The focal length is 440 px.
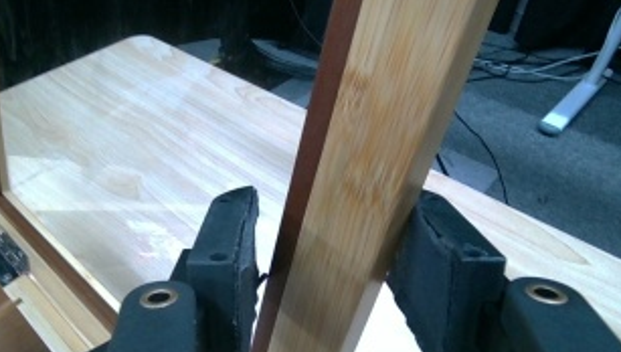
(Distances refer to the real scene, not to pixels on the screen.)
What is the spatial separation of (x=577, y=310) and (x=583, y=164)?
60.30 inches

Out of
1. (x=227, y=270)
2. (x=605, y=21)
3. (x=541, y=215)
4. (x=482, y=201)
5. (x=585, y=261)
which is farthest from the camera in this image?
(x=605, y=21)

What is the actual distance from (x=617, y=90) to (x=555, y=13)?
1.253 feet

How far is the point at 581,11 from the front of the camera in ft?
5.719

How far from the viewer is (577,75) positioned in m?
1.745

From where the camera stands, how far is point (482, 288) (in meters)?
0.072

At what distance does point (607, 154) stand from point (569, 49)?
0.621 meters

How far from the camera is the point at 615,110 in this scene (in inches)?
62.48

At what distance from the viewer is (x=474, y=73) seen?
1.754 meters

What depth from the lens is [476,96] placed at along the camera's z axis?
164.6 cm

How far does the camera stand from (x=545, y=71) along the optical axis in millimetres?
1766

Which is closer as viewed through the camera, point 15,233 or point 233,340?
point 233,340

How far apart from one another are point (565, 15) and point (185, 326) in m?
2.093

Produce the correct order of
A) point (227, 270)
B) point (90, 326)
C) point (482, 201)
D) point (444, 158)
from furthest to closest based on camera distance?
point (444, 158) → point (482, 201) → point (90, 326) → point (227, 270)

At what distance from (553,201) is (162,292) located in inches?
54.63

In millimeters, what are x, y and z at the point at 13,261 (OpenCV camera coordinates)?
(-150, 43, 211)

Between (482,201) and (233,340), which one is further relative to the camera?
(482,201)

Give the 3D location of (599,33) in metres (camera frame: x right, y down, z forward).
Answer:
(1.106, -0.545, 1.755)

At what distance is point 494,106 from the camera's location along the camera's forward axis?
1.597 m

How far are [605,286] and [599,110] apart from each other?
1.549 meters

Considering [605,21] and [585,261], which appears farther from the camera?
[605,21]

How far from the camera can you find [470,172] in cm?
134.9

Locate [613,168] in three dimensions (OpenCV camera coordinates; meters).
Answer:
(0.908, -0.020, 1.363)
